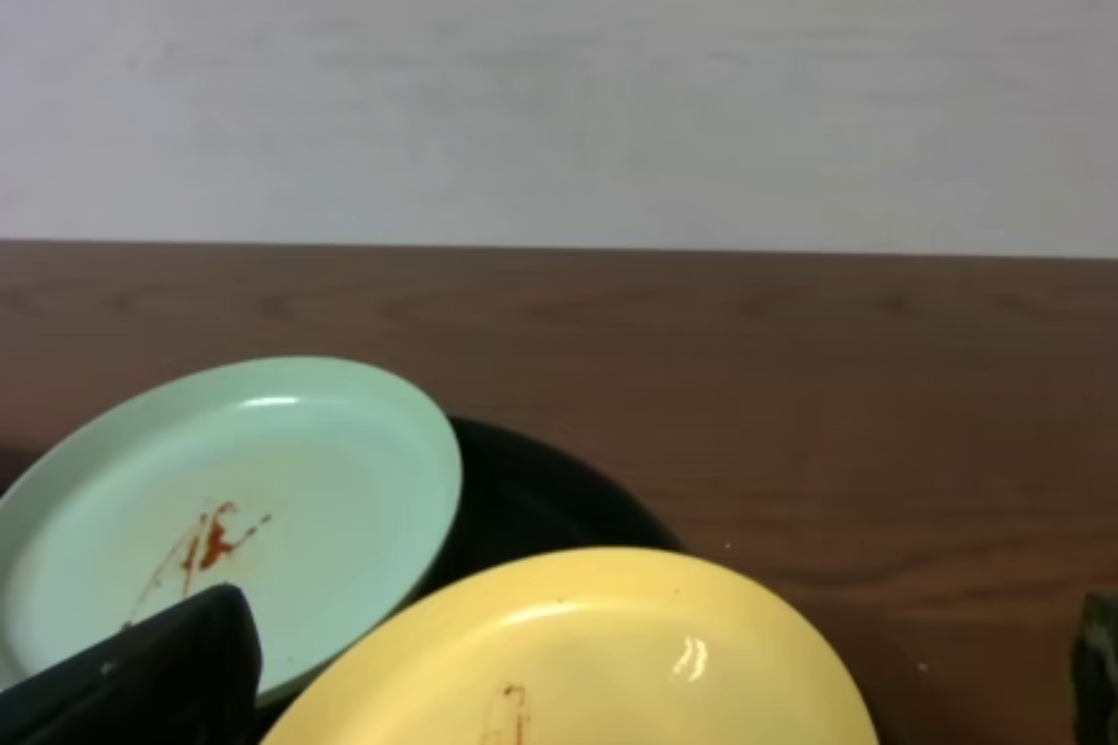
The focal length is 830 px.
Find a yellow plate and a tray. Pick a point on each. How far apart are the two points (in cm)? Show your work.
Yellow plate: at (607, 698), depth: about 26.8 cm
Tray: at (546, 482), depth: about 37.4 cm
Gap in the image plane: about 6.5 cm
Depth gap = 37.4 - 26.8 = 10.6 cm
Total distance = sqrt(gap in the image plane^2 + depth gap^2) = sqrt(6.5^2 + 10.6^2) = 12.4 cm
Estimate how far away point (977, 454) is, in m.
0.404
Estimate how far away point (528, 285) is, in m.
0.578
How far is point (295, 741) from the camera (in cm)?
25.1
